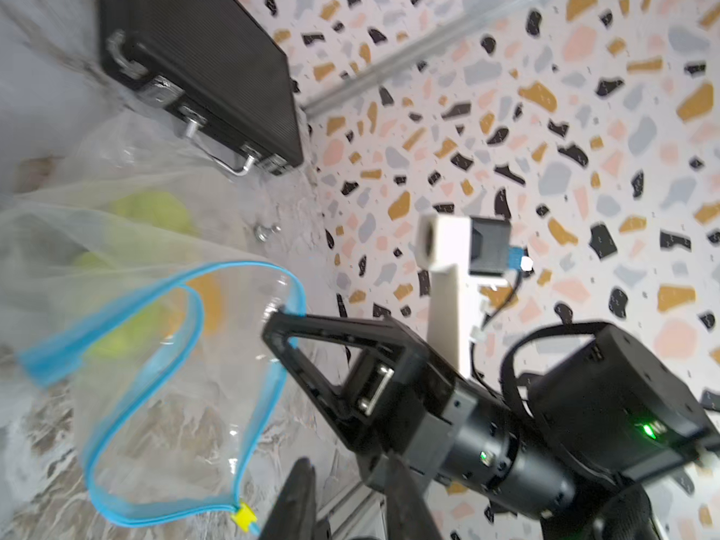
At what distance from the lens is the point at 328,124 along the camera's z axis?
0.839 meters

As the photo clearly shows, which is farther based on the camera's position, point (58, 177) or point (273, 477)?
point (273, 477)

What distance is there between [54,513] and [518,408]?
32.3 centimetres

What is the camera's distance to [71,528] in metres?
0.259

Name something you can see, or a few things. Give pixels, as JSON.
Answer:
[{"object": "yellow slider", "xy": [242, 515]}]

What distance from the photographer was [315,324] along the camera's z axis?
20.4 cm

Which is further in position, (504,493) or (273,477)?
(273,477)

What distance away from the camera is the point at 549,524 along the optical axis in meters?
0.225

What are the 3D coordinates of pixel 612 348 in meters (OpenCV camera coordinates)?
(0.128, 0.037, 0.187)

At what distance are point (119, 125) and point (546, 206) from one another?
64.9cm

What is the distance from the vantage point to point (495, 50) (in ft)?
2.336

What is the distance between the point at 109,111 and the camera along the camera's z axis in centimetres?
36.3

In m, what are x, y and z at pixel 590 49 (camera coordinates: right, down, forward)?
(0.406, -0.363, 0.648)

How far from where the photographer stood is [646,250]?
592mm

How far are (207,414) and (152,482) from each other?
7.8 cm

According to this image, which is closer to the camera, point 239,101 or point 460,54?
point 239,101

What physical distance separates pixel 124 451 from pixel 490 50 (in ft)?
2.693

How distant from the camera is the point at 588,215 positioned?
62.9 cm
